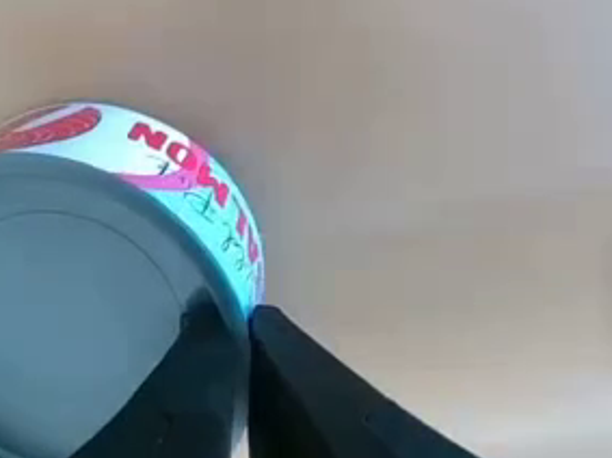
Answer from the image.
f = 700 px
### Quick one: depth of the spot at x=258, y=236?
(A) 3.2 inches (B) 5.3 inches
(B) 5.3 inches

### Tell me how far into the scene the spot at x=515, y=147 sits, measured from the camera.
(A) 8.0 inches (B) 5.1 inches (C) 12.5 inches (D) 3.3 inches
(B) 5.1 inches

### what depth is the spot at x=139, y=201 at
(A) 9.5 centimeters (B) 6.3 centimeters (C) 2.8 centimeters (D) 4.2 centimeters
(A) 9.5 centimeters

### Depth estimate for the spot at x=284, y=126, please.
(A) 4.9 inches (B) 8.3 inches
(A) 4.9 inches

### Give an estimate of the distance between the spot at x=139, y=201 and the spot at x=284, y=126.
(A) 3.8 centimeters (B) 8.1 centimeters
(A) 3.8 centimeters

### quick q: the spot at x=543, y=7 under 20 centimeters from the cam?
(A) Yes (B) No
(A) Yes

